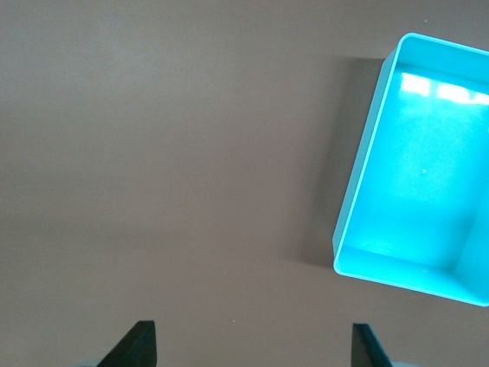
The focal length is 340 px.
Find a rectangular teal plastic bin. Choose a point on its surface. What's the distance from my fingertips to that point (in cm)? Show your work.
Where the fingertips would meet: pixel (256, 331), depth ≈ 16.4 cm
Rectangular teal plastic bin: pixel (453, 169), depth ≈ 52.9 cm
Ahead = object depth - fingertip depth = 52.9 - 16.4 = 36.5 cm
Right of the fingertips ≈ 28.7 cm
Down from the fingertips ≈ -12.3 cm
Distance = √(ahead² + right² + down²) = √(36.5² + 28.7² + (-12.3)²) = 48.0 cm
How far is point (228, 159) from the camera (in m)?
0.54
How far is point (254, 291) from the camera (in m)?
0.59
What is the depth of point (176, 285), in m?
0.60
